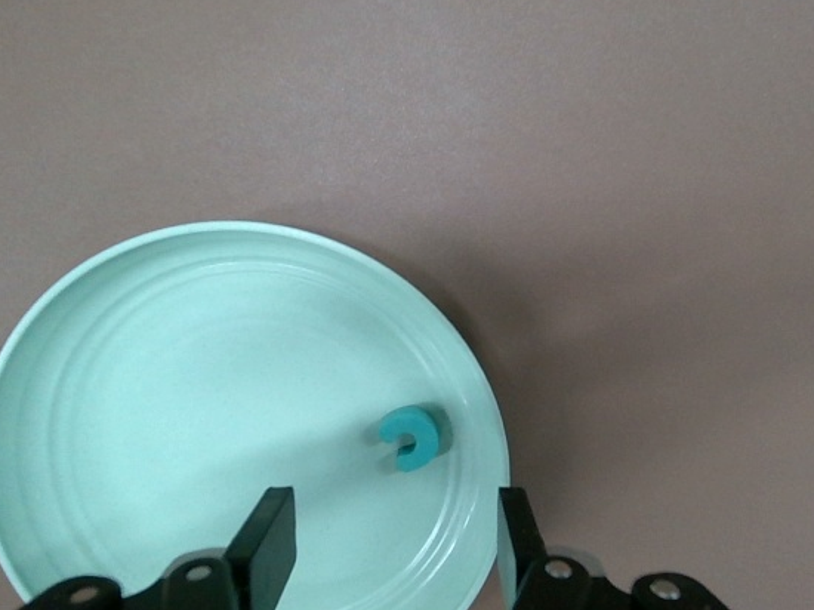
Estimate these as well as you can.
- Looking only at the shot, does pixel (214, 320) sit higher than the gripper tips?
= yes
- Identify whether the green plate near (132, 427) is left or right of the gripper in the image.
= left
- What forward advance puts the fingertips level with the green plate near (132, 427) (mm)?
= 66
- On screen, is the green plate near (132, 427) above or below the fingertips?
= above
